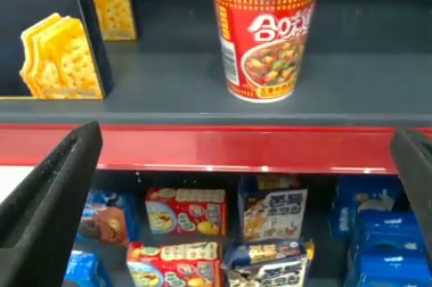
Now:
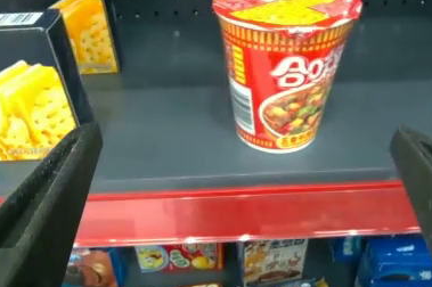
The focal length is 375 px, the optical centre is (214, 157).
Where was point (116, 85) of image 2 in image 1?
[133, 50]
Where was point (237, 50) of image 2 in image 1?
[222, 10]
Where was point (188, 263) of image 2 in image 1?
[194, 227]
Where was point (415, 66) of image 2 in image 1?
[397, 43]
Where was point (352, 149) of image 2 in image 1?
[322, 102]
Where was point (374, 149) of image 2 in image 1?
[340, 103]
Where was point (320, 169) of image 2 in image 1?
[291, 114]
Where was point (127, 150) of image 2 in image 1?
[135, 95]
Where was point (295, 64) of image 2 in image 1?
[267, 21]
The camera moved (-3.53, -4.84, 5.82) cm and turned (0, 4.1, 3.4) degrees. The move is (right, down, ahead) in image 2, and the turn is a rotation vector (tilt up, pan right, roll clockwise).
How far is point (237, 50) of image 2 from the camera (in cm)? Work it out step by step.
Match in image 1: (222, 10)
Lens distortion: small
Corrected for the turn = (222, 10) rotated by (0, -4.1, -3.4) degrees = (186, 10)
Shift in x = 186 - 237 = -51 px
Pixels from centre = 186 - 214 = -28 px
Depth = (focal length * move right - pixels from centre * move ahead) / shift = (375 * (-3.53) - (-28) * 5.82) / (-51) = (-1323.75 - (-162.96)) / (-51) = -1160.79 / (-51) = 22.8 cm
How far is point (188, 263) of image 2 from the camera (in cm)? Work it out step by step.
Match in image 1: (194, 227)
Lens distortion: small
Corrected for the turn = (194, 227) rotated by (0, -4.1, -3.4) degrees = (171, 229)
Shift in y = 229 - 263 = -34 px
Pixels from centre = 229 - 157 = 72 px
Depth = (focal length * move down - pixels from centre * move ahead) / shift = (375 * (-4.84) - 72 * 5.82) / (-34) = (-1815 - 419.04) / (-34) = -2234.04 / (-34) = 65.7 cm
